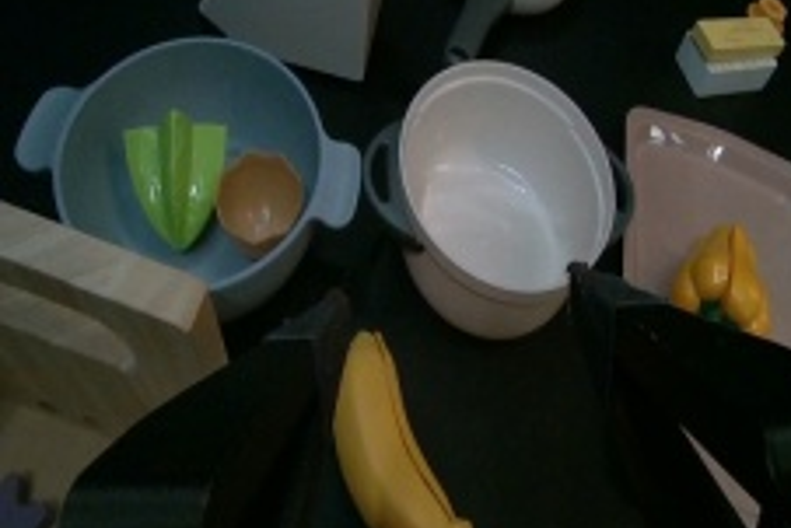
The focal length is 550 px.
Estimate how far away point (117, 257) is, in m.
0.139
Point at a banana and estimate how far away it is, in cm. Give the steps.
Pixel: (383, 470)
Edges: (345, 475), (415, 442)
Size in pixels = sqrt((415 - 345)**2 + (475 - 442)**2) = 77 px
Real size ~ 3.0 cm
Distance = focal length * real size / size in pixels = 550 * 3.0 / 77 = 21.4 cm
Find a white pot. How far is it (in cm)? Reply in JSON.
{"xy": [498, 183], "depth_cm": 33.1}
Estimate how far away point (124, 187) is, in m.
0.263
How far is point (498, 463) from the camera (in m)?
0.270
